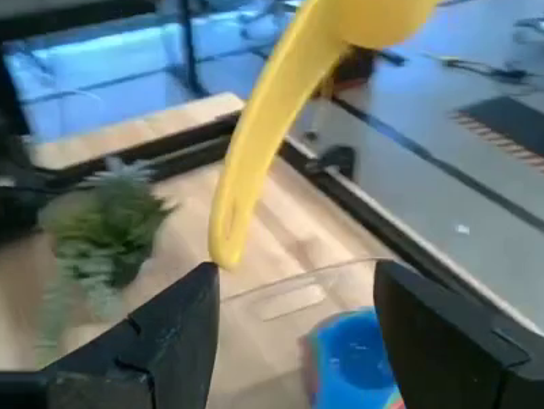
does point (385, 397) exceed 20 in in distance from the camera no
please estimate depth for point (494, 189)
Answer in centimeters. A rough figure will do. Point (494, 189) sits about 199 cm away.
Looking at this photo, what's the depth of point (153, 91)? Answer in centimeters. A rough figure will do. About 269 cm from the camera.
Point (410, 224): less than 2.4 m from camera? yes
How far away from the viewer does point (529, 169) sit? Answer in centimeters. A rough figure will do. I'd say 210 cm.
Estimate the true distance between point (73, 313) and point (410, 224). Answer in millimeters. Straight line: 1573 mm.
